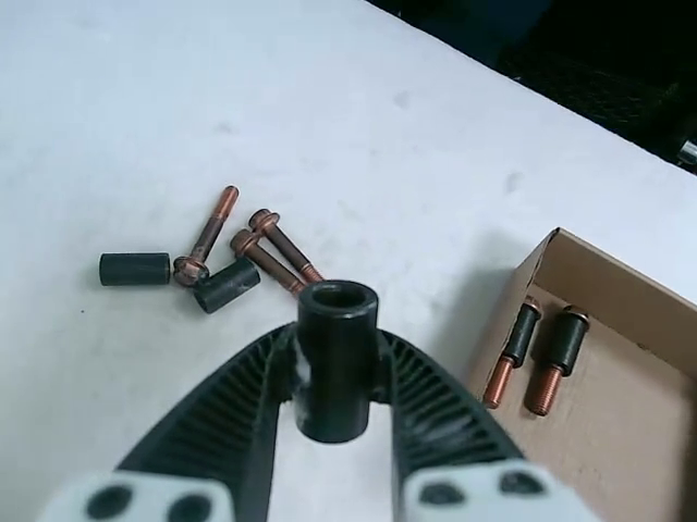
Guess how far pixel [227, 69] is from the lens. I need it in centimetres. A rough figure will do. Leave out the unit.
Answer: 40
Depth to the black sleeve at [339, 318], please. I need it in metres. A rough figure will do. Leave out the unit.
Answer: 0.12
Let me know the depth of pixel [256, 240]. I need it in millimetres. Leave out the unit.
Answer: 312
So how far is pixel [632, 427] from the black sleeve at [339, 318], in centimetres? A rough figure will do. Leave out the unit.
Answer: 29
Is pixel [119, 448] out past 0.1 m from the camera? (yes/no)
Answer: yes
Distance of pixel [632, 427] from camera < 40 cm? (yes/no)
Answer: yes
